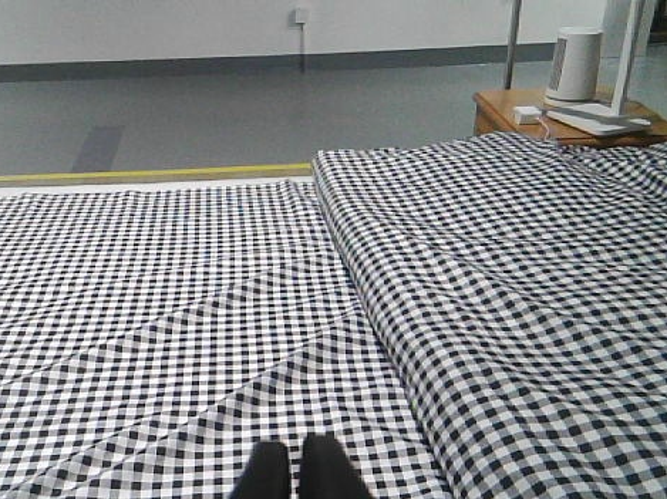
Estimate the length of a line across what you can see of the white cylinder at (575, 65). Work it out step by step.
Physical size: about 11.5 cm
Endpoints: (554, 63), (598, 68)
Size in the image = sqrt((598 - 554)^2 + (68 - 63)^2) = 44 px
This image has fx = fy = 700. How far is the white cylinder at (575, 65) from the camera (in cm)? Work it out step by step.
Depth = focal length * physical size / size in the image = 700 * 11.5 / 44 = 183.0 cm
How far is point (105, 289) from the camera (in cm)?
110.8
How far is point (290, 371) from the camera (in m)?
0.894
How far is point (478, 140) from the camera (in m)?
1.430
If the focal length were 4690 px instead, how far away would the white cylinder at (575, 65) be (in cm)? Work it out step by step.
Depth = focal length * physical size / size in the image = 4690 * 11.5 / 44 = 1225.8 cm
